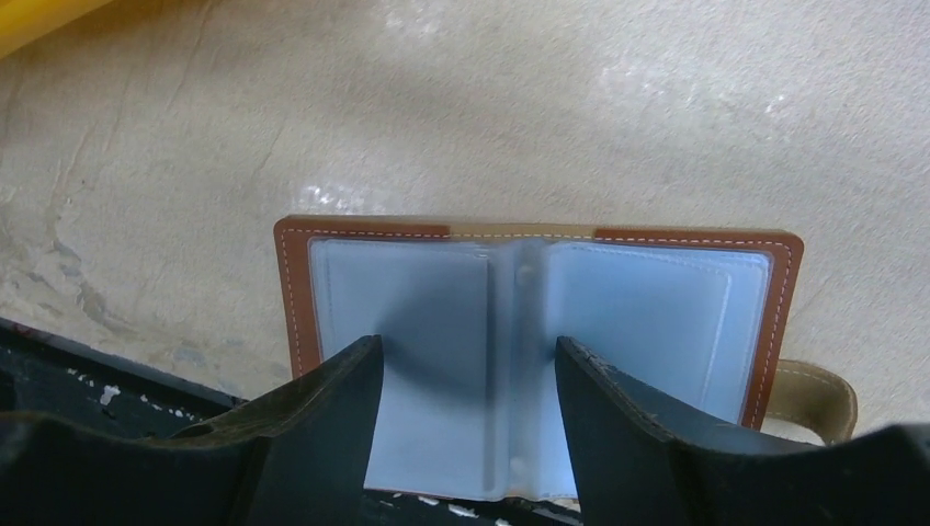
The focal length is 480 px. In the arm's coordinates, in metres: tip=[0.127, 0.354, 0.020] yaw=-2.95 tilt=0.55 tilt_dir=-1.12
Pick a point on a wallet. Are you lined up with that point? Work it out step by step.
Wallet: at (469, 290)
Spot straight below the gripper: (469, 349)
Offset right in the image ≈ 0.001 m
Offset up in the image ≈ 0.020 m
Image right, in the arm's axes = (cos(yaw), sin(yaw)) = (cos(-2.95), sin(-2.95)) = (-0.982, -0.190)
Image up, in the arm's axes = (-sin(yaw), cos(yaw)) = (0.190, -0.982)
Move = offset right · image right + offset up · image up = 0.001 · (-0.982, -0.190) + 0.020 · (0.190, -0.982) = (0.003, -0.020) m
Target = tip + move = (0.127, 0.354) + (0.003, -0.020) = (0.130, 0.334) m
Length of the move = √(0.003² + (-0.020)²) = 0.02022 m
Lined up (within 0.02 m)? 0.02022 ≥ 0.02, so no
